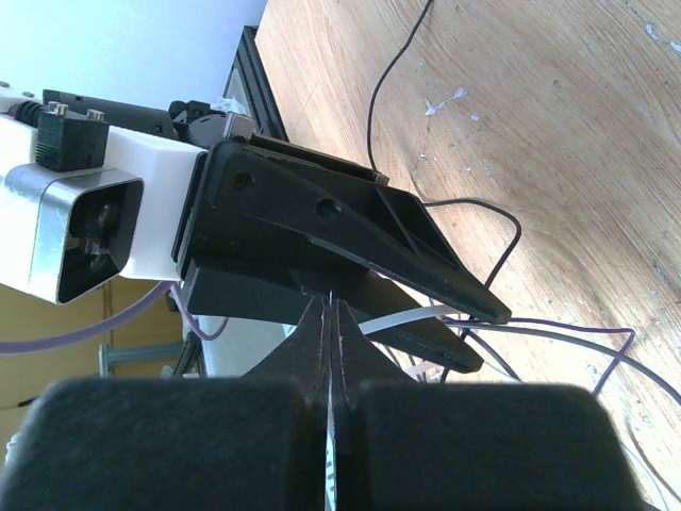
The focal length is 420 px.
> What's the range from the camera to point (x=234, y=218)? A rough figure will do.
~17 cm.
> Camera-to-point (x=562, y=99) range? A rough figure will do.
~23 cm.
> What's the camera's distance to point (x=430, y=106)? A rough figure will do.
~31 cm.
